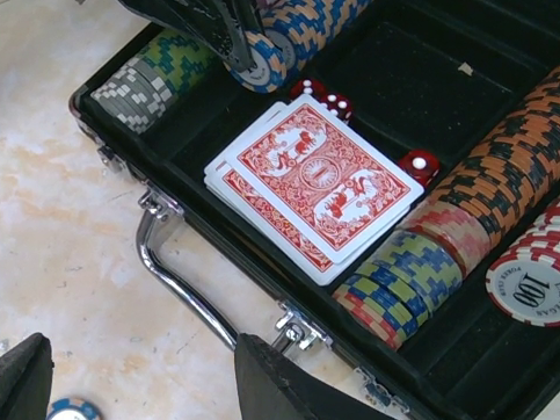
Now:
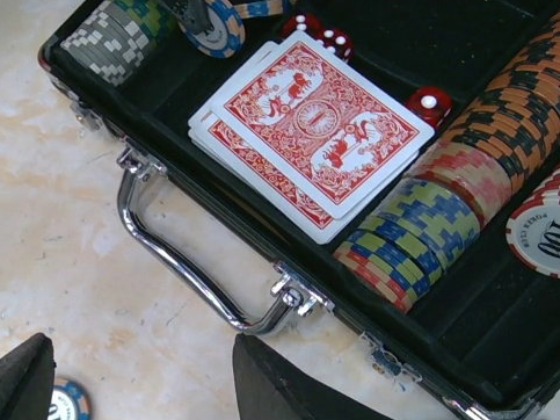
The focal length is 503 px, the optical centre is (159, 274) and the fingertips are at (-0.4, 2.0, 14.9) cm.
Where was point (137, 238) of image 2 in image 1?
[152, 272]
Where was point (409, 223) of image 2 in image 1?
[400, 270]
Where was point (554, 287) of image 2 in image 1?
[527, 332]
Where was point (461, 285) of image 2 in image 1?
[446, 328]
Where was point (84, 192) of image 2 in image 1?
[104, 227]
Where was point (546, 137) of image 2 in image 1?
[520, 200]
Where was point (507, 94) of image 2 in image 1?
[486, 161]
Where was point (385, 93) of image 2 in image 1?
[381, 153]
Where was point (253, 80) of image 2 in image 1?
[263, 136]
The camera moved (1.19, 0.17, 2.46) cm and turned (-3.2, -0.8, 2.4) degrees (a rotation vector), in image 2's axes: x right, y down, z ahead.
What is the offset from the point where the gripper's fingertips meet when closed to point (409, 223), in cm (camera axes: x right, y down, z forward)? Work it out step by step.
Same point in image 1: (400, 270)
Lens distortion: small
With the camera's turn undone = (400, 270) rotated by (3.2, 0.8, -2.4) degrees = (408, 231)
Shift in y = 231 - 223 = 8 px, too small to triangulate
Estimated depth ≈ 20.2 cm
Right of the camera = (x - centre x) × depth / focal length = (409 - 159) × 20.2 / 503 = 10.0 cm
Down from the camera = (y - centre y) × depth / focal length = (223 - 274) × 20.2 / 503 = -2.0 cm
Offset = (right, down, depth) - fingertips = (10.0, -2.0, 20.2) - (-0.4, 2.0, 14.9) = (10.4, -4.0, 5.3) cm
Would closing now pinch that exact spot? no
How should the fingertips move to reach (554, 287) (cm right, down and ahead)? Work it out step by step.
Same point in image 1: (527, 332)
Lens distortion: small
With the camera's turn undone = (527, 332) rotated by (3.2, 0.8, -2.4) degrees = (538, 288)
Shift in x = 538 - 554 = -16 px
Pixels from centre = 538 - 159 = 379 px
Depth = (focal length × move right - pixels from centre × move ahead) / shift = (503 × 1.19 - 379 × 2.46) / (-16) = (598.57 - 932.34) / (-16) = -333.77 / (-16) = 20.9 cm
Right of the camera ≈ 16.7 cm
Down from the camera ≈ 0.5 cm
Offset = (right, down, depth) - fingertips = (16.7, 0.5, 20.9) - (-0.4, 2.0, 14.9) = (17.1, -1.5, 6.0) cm
Would closing now pinch that exact spot? no
